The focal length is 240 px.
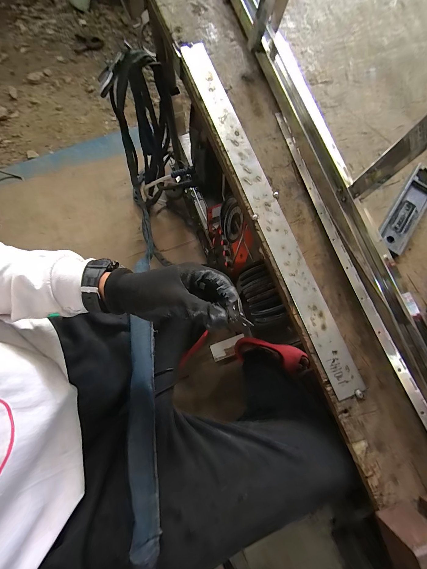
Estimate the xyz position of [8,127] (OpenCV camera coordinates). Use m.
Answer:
(-1.193, -0.914, 1.371)

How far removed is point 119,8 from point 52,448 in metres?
2.64

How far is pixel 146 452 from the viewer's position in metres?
0.30

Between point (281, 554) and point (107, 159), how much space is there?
1.59 metres

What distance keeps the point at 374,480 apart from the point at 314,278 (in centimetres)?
27.8

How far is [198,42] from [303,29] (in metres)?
0.24

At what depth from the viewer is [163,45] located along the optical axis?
0.70m

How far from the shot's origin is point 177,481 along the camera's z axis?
0.30m

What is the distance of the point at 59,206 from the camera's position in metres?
1.22

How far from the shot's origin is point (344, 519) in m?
0.38

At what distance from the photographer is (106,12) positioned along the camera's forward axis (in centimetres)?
171.0

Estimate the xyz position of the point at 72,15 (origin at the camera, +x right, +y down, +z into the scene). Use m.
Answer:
(-1.014, -1.932, 1.687)

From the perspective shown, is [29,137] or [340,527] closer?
[340,527]

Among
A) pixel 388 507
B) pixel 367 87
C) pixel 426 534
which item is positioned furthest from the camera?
pixel 367 87

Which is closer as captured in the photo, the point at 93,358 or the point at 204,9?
the point at 93,358

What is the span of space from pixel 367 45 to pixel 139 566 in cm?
95.9

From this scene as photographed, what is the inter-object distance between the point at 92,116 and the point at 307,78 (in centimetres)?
146.7

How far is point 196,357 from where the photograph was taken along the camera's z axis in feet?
3.41

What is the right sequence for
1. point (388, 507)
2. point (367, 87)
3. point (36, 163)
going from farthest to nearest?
1. point (36, 163)
2. point (367, 87)
3. point (388, 507)

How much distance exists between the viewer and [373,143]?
44.4 centimetres

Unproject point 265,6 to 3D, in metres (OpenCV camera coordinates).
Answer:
(0.091, -0.483, 0.408)

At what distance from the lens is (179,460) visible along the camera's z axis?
1.062 feet

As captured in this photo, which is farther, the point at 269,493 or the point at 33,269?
the point at 269,493
